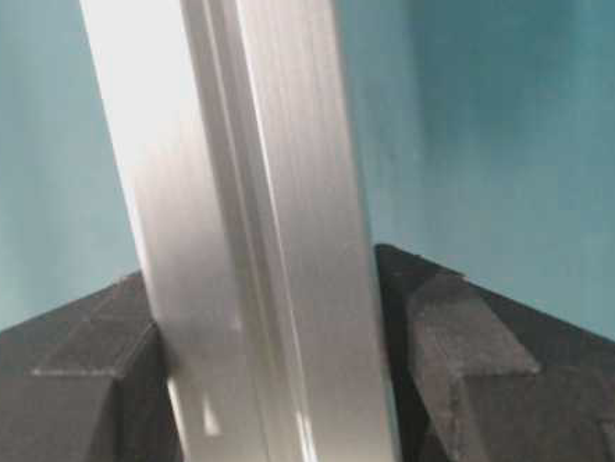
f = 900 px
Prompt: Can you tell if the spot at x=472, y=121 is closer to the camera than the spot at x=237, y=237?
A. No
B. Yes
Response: A. No

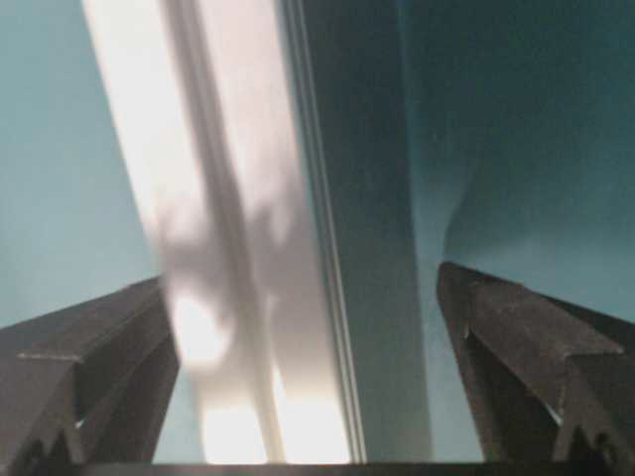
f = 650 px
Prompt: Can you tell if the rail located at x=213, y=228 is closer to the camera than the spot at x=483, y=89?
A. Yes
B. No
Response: A. Yes

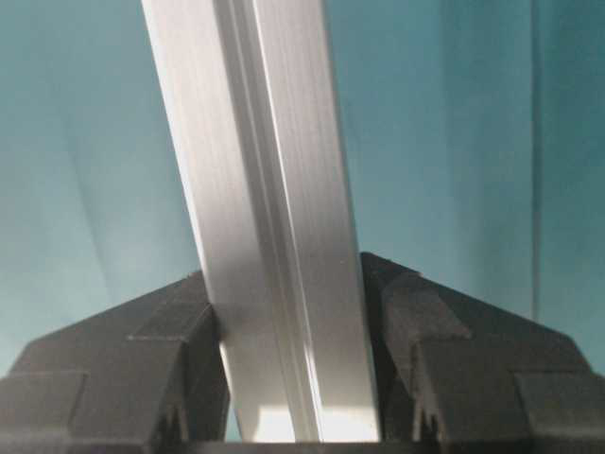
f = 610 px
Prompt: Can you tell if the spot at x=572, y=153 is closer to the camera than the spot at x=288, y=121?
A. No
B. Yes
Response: A. No

